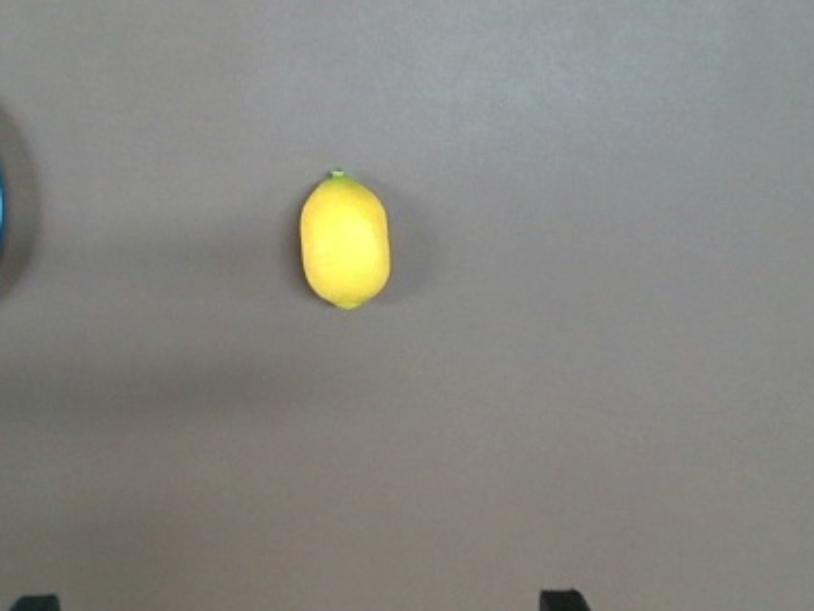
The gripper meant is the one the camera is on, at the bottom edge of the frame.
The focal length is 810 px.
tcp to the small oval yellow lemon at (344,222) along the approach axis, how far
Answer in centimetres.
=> I'd say 36.2 cm.
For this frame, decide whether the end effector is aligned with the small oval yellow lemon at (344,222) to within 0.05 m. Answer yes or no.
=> no
